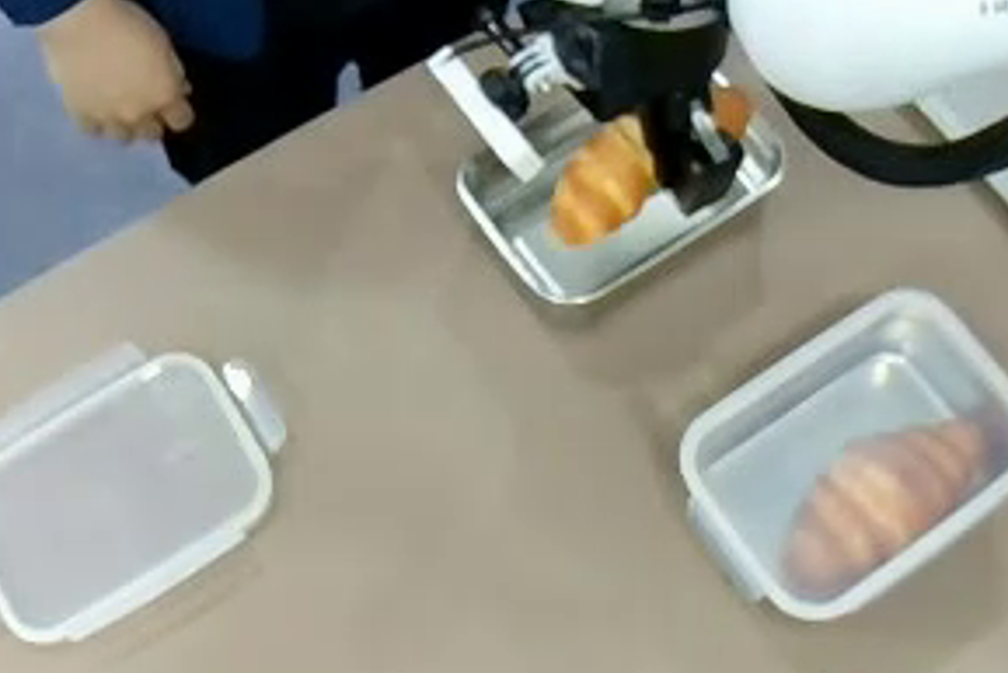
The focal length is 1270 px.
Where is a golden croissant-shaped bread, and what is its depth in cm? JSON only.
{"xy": [891, 486], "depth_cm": 67.1}
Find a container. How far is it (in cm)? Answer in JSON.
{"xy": [898, 364], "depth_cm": 74.2}
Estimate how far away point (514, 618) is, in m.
0.71
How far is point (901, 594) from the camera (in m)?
0.69
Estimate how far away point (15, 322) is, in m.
0.81
